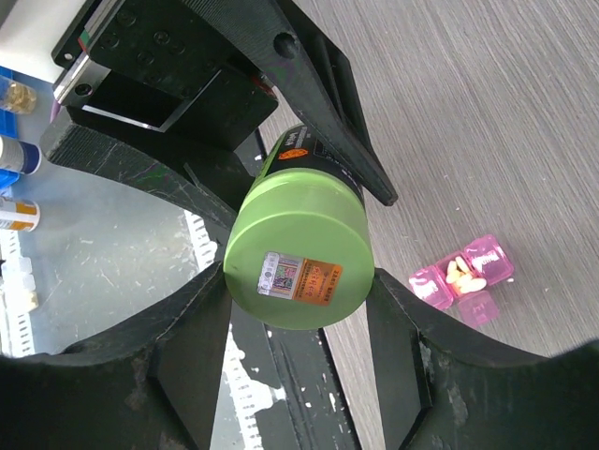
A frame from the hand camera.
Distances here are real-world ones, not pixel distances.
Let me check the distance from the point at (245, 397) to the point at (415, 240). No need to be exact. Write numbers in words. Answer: Twenty-six centimetres.
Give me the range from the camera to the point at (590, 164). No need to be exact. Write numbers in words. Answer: Thirty-five centimetres.
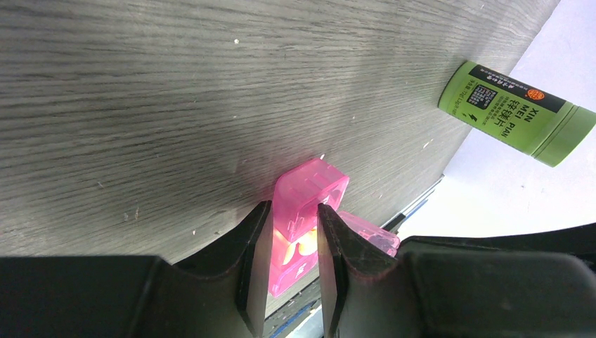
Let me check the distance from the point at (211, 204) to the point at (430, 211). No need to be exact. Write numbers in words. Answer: Seventy centimetres.
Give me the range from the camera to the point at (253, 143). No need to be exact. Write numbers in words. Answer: Twelve centimetres.
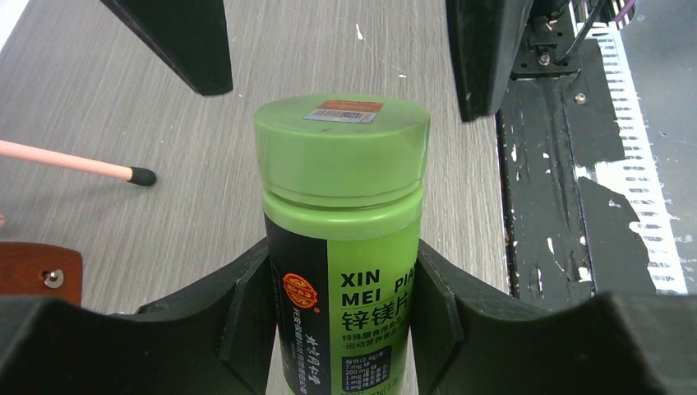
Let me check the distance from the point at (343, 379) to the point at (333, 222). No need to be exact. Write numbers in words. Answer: Six centimetres.
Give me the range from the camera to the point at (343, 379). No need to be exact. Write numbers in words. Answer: Eleven centimetres.
